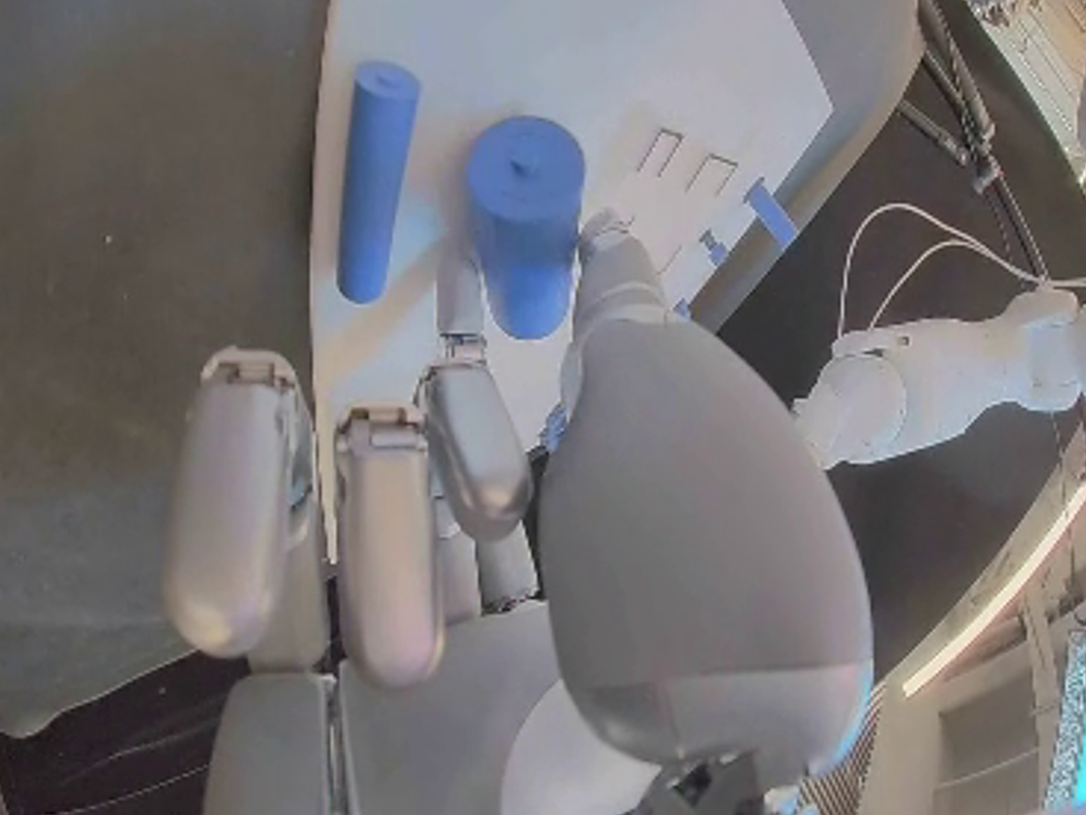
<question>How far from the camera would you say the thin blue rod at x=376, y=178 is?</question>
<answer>7.9 cm</answer>
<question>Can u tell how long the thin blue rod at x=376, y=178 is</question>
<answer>4.9 cm</answer>
